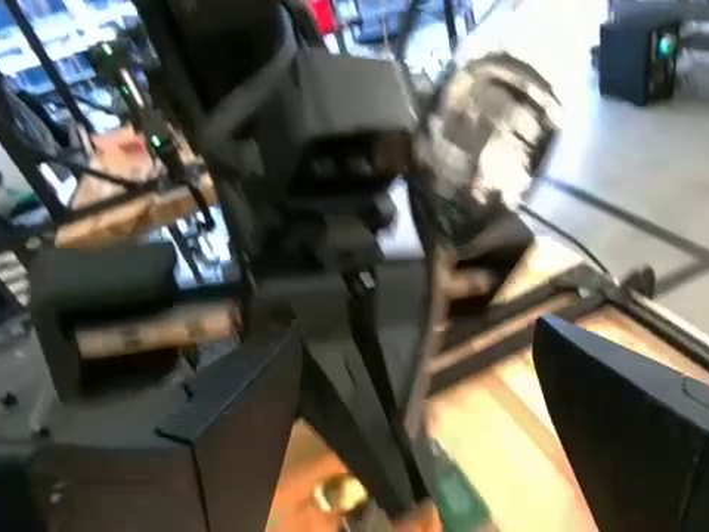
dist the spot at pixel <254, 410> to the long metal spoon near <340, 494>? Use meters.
The straight-line distance between the spot at pixel <254, 410> and the long metal spoon near <340, 494> is 0.478m.
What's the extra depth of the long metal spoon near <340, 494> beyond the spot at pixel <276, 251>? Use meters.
In this image, the long metal spoon near <340, 494> is behind the spot at pixel <276, 251> by roughly 0.329m.
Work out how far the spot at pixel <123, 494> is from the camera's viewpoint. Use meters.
The spot at pixel <123, 494> is at a depth of 0.046m.
